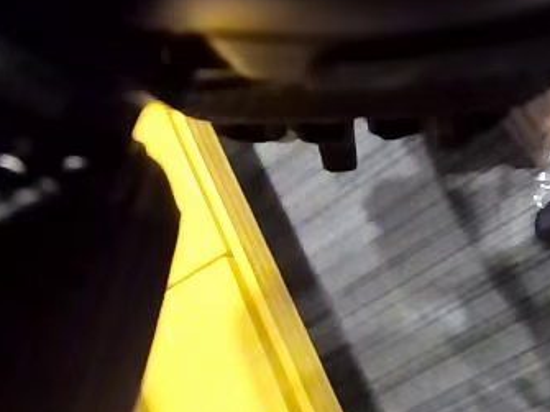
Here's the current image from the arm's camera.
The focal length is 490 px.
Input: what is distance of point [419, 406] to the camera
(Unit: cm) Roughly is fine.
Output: Approx. 60 cm
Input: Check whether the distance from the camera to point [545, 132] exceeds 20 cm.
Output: Yes
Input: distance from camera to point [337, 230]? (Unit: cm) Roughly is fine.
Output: Approx. 66 cm
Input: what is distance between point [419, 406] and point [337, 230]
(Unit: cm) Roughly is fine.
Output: Approx. 25 cm
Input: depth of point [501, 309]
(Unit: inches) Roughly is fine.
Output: Approx. 22 in
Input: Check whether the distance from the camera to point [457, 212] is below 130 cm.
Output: Yes
